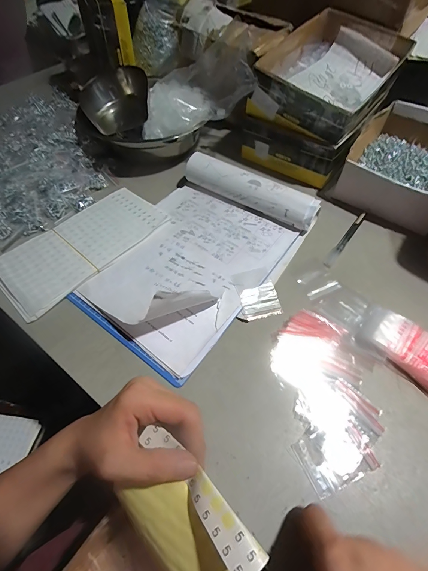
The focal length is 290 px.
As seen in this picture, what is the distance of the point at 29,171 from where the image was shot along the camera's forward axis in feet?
1.605

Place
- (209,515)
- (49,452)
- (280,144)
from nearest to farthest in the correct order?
(209,515) → (49,452) → (280,144)

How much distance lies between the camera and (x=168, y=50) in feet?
2.272

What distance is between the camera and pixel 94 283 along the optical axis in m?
0.392

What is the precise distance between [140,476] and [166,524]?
61mm

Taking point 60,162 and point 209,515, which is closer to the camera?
point 209,515

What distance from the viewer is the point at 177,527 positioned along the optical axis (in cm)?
23.1

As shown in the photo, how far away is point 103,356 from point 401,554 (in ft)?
1.004

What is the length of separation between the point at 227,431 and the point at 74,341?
20.7 centimetres

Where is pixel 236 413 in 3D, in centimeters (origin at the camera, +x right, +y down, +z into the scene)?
(2.3, 13.5, 30.7)

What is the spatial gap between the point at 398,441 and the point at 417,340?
0.365 ft

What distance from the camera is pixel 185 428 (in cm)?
23.2

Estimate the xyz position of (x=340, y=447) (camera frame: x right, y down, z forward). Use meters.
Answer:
(0.124, 0.160, 0.290)

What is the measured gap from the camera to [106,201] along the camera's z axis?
19.23 inches

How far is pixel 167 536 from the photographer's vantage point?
0.235 m

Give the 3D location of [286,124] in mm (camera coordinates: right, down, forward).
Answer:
(120, -266, 484)

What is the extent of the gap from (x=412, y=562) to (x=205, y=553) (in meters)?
0.141

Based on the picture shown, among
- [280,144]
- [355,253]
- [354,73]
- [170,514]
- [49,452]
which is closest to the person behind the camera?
[170,514]

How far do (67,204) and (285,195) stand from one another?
35.6 cm

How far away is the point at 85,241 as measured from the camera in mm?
429

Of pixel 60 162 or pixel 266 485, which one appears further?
pixel 60 162

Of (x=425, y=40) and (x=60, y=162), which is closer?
(x=60, y=162)

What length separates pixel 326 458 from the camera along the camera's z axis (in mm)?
284
